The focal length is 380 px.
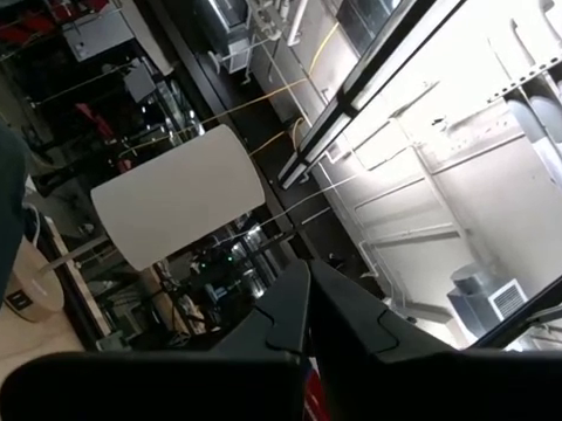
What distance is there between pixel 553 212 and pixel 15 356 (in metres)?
2.853

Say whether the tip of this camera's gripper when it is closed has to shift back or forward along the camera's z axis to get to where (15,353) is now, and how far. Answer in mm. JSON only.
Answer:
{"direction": "forward", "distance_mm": 399}

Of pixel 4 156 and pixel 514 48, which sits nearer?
pixel 4 156

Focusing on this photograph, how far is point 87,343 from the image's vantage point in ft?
2.449

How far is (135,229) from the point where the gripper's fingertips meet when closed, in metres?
0.555

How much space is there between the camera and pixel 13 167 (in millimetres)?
461

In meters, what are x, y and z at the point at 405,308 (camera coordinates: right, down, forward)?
(1.509, 1.189, 4.638)

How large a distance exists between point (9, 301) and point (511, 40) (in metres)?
2.147

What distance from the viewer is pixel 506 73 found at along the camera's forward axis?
1899 mm

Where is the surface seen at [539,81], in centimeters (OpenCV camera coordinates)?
(121.0, -60.8, 181.0)

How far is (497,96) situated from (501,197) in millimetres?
1002

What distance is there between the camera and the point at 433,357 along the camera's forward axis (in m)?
0.040

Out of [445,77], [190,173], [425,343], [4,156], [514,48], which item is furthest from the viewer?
[445,77]

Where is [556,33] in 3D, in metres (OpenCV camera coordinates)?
(1.164, -0.750, 1.633)

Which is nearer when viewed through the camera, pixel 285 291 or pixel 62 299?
pixel 285 291

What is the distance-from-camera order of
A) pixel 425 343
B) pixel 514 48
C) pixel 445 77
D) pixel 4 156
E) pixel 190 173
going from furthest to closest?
pixel 445 77 → pixel 514 48 → pixel 190 173 → pixel 4 156 → pixel 425 343

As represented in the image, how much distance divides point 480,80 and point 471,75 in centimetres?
7.3

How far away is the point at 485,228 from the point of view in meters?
3.062

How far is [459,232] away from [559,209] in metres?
0.910

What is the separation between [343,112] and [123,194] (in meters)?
2.362

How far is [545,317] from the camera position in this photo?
870 millimetres

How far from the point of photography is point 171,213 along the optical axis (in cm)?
62.3

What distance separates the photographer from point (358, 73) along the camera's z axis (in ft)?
7.807

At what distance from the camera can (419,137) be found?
3.213 meters

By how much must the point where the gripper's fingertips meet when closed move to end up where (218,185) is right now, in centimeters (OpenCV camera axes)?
(-11.2, -6.2, 52.5)

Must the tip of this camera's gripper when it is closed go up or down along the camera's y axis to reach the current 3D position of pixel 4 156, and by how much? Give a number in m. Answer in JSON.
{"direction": "up", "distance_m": 0.086}

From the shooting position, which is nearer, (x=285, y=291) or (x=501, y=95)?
(x=285, y=291)
